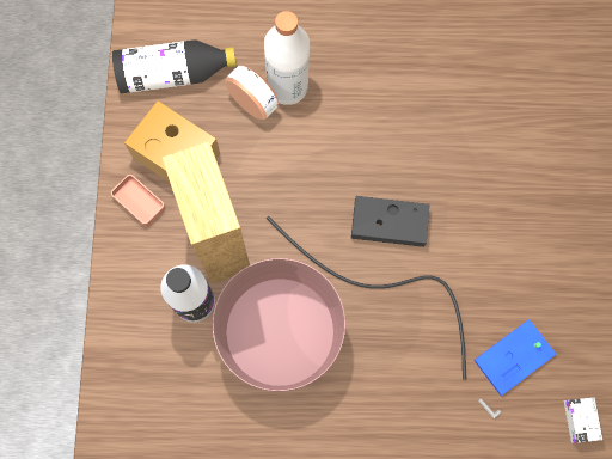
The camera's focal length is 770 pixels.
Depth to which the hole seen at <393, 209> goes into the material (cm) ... 0.8 cm
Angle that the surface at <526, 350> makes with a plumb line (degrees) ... 90 deg
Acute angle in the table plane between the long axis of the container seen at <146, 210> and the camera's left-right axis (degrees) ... 42 deg
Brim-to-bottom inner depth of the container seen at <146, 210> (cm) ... 1.5 cm
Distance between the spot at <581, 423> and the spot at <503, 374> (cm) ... 12.2 cm
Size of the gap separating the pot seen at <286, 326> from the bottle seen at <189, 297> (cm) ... 1.4 cm
